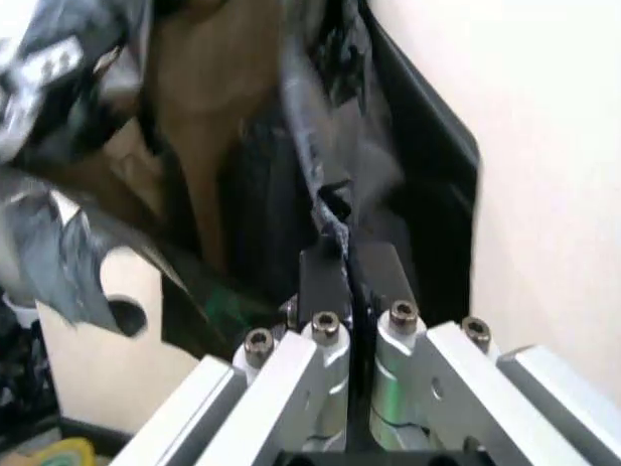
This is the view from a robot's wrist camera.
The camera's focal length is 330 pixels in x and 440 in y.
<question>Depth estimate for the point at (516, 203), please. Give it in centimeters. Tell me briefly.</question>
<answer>Estimated at 36.7 cm.</answer>
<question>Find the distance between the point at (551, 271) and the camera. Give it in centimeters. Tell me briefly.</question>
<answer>It's 37.4 cm away.</answer>
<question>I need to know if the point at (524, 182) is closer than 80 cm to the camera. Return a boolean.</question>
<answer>True</answer>
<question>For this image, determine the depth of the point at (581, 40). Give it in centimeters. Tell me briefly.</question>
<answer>Estimated at 32.0 cm.</answer>
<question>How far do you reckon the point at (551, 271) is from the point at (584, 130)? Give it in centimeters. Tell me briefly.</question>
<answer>Approximately 11.8 cm.</answer>
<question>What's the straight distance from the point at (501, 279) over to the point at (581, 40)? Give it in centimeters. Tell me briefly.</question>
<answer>~19.9 cm</answer>
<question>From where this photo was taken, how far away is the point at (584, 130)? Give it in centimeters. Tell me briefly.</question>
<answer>The point at (584, 130) sits about 33.6 cm away.</answer>
